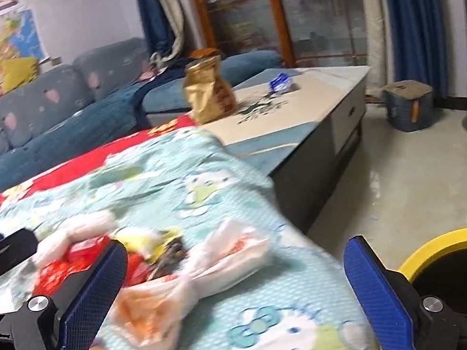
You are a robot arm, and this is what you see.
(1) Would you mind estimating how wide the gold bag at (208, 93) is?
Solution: Probably around 18.1 cm.
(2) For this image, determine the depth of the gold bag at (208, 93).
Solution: Roughly 113.6 cm from the viewpoint.
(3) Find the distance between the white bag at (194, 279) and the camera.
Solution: Roughly 24.9 cm from the viewpoint.
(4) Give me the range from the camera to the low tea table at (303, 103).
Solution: The low tea table sits about 113.2 cm away.
